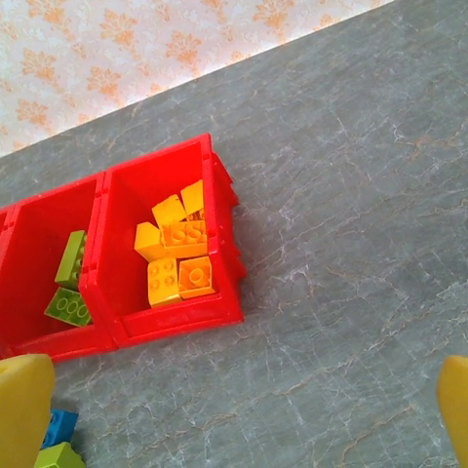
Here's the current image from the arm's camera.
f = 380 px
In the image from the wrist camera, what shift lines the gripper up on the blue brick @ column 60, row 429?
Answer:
16.3cm to the left, 23.0cm down.
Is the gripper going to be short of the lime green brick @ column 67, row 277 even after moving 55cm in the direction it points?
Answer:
No.
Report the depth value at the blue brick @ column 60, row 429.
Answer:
Around 33.2cm.
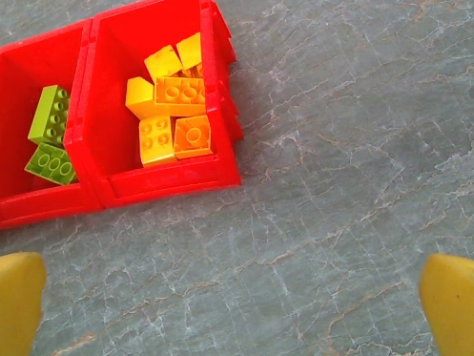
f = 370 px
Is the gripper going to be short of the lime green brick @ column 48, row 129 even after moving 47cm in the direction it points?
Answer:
No.
